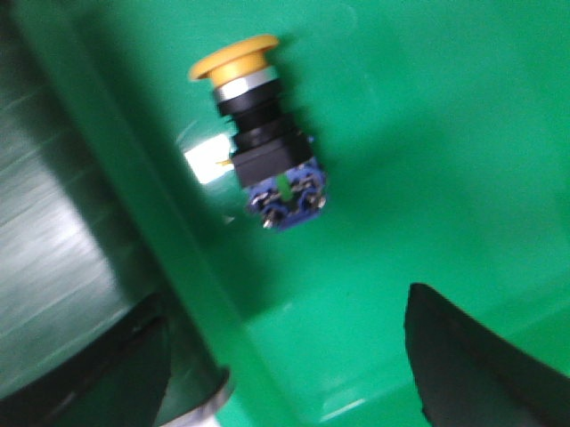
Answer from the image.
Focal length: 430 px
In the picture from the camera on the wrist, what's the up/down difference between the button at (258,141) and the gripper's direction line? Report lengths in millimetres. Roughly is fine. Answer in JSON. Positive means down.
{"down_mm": -31}
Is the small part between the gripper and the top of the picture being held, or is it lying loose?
Lying loose
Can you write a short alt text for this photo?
A small switch-like part lies in a green plastic container, with dark gripper fingers at the bottom of the view.
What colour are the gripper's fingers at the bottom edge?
Black
